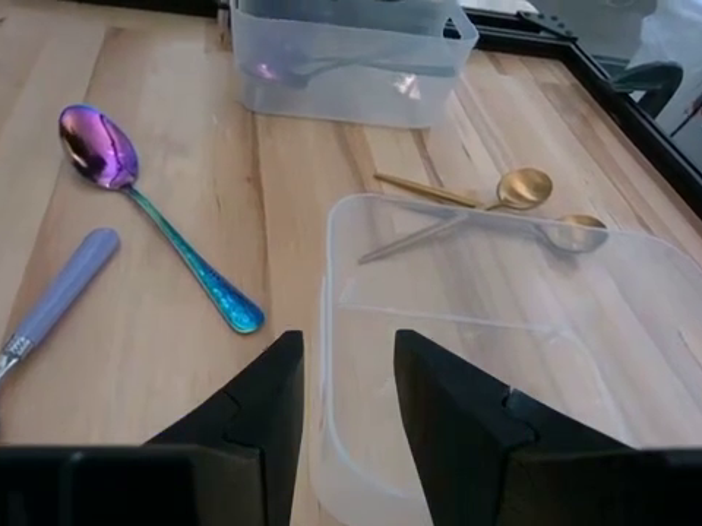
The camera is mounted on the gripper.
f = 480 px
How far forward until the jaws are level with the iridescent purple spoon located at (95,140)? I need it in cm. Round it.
22

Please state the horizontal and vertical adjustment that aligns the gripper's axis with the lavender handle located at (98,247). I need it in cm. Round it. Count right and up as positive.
[-13, -3]

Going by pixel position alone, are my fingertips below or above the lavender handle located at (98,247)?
below

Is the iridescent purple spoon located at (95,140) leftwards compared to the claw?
yep

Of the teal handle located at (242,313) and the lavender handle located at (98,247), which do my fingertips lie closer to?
teal handle

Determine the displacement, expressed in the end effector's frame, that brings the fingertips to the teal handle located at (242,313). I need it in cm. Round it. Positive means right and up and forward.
[-5, -6, 14]

